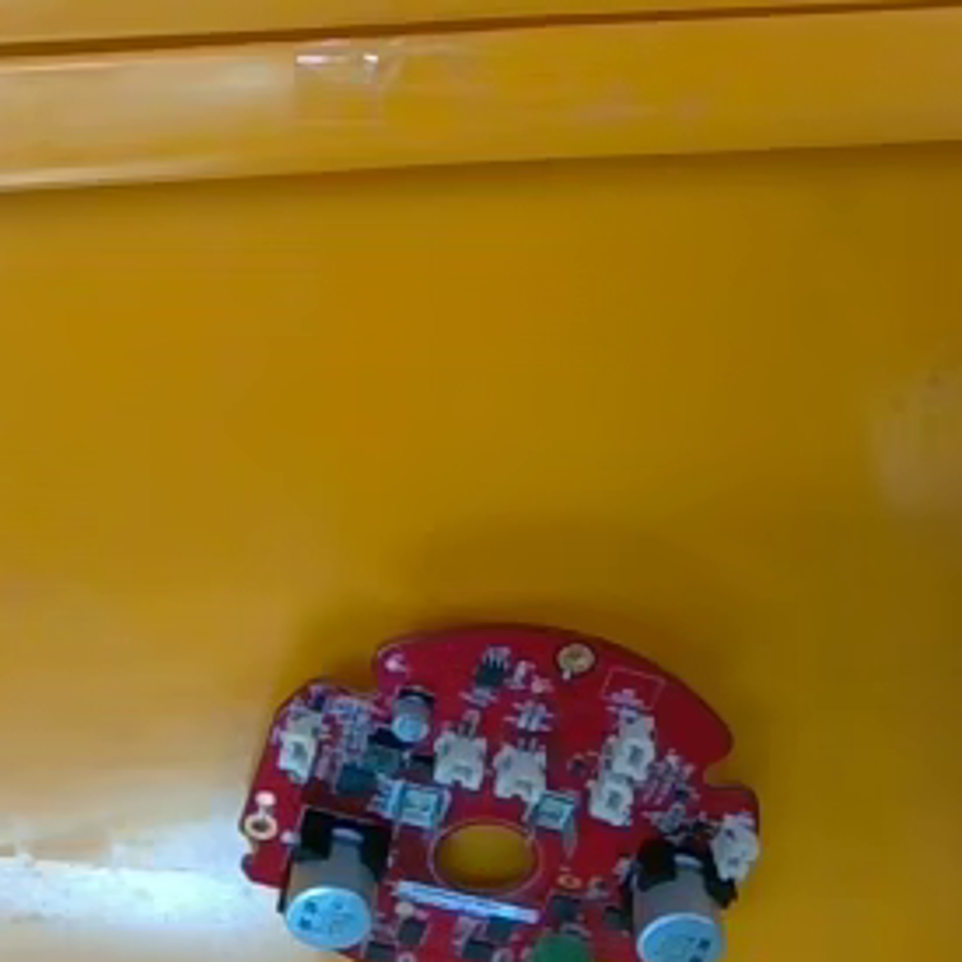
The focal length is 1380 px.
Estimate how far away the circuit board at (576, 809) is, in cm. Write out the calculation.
Physical size ≈ 9.3 cm
Endpoints: (246, 809), (757, 809)
Apparent size = 757 − 246 = 511 px
Distance = focal length × physical size ÷ apparent size = 1380 × 9.3 ÷ 511 = 25.1 cm
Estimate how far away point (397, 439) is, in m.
0.237
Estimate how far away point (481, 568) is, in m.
0.245
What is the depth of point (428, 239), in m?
0.226
